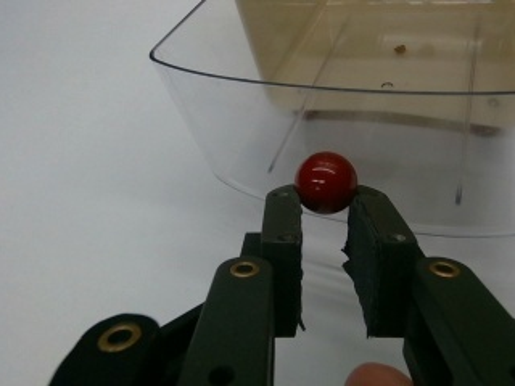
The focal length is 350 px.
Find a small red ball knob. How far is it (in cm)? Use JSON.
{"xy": [325, 182], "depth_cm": 9.8}
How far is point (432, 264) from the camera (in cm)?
7.2
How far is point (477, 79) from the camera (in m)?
0.20
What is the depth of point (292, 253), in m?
0.07
